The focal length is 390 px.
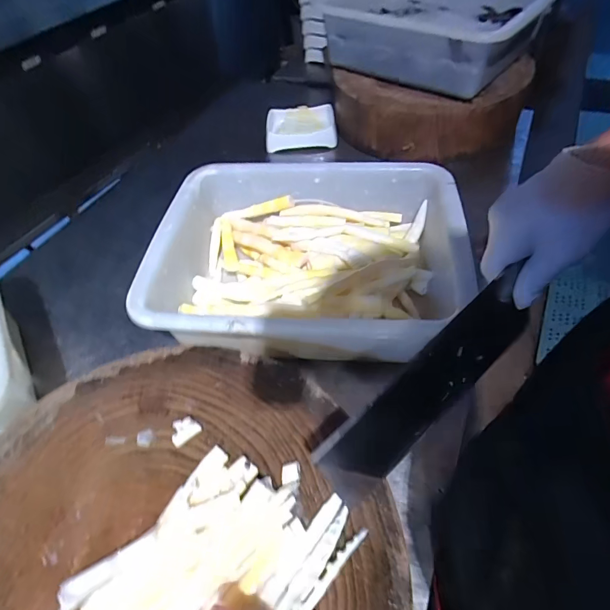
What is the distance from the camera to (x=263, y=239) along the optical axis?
624 millimetres

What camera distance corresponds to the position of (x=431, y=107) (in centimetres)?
70.9

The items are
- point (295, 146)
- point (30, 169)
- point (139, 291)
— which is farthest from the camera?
point (30, 169)

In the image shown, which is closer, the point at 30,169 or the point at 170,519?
the point at 170,519

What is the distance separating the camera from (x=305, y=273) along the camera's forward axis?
0.57 meters

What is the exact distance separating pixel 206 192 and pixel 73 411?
0.38 m

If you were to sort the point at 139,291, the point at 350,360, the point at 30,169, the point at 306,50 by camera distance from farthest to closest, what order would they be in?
the point at 30,169
the point at 306,50
the point at 350,360
the point at 139,291

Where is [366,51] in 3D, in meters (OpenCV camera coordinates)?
(0.113, -0.468, 0.723)

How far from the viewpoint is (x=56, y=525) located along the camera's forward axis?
333 mm

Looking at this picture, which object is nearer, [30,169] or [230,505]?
[230,505]

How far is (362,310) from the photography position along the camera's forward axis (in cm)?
51.4

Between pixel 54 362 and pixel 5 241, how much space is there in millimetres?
1064

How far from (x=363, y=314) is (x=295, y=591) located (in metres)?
0.31

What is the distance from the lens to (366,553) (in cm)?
30.0

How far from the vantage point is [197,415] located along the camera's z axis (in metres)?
0.39

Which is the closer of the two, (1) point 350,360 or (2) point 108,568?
(2) point 108,568

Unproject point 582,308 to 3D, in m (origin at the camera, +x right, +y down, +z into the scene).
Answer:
(0.224, 0.003, 0.316)

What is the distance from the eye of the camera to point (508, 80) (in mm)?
700

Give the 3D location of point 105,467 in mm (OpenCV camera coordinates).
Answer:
(-185, 150, 362)

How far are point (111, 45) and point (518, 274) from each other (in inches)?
48.93

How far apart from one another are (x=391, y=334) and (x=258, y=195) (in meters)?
0.35

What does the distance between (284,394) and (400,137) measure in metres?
0.57

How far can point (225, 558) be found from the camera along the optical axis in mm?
293
